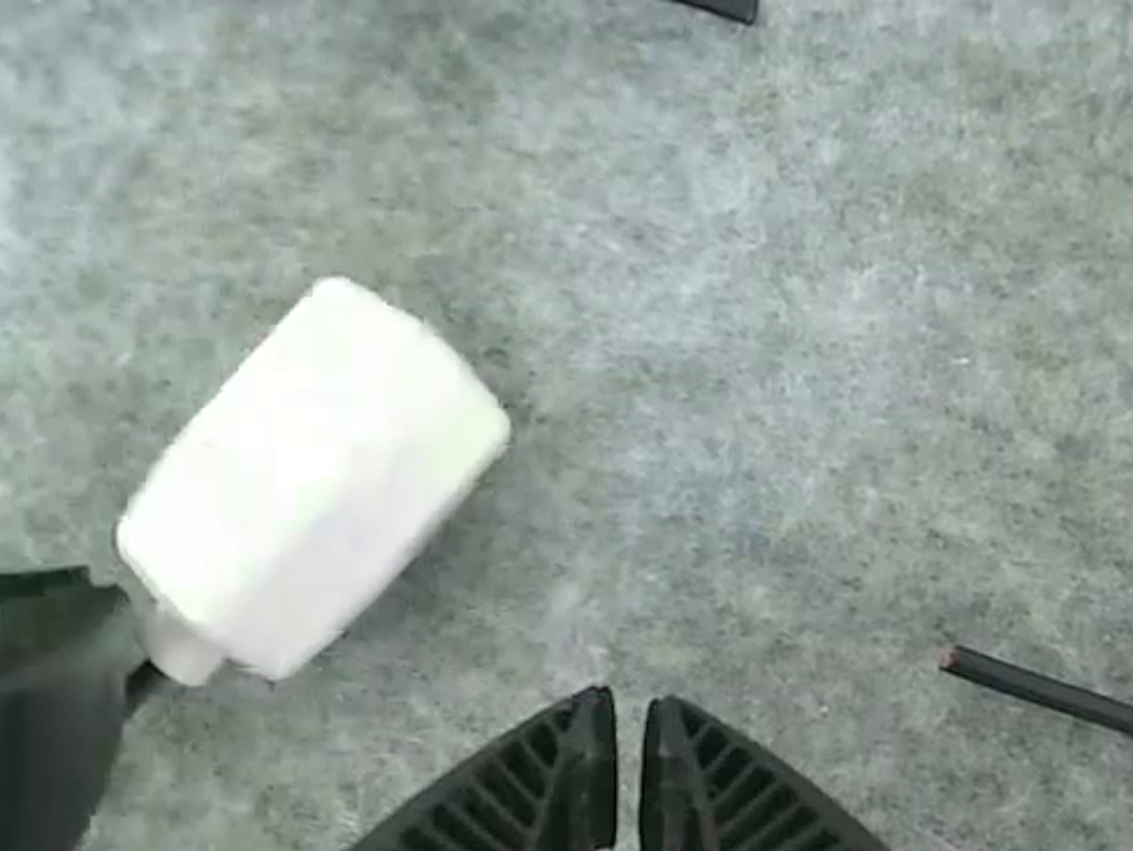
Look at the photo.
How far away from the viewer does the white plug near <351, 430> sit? 13.4 centimetres from the camera.
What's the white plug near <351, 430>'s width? Close to 3.2 centimetres.
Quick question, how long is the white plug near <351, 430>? Probably 5.7 centimetres.
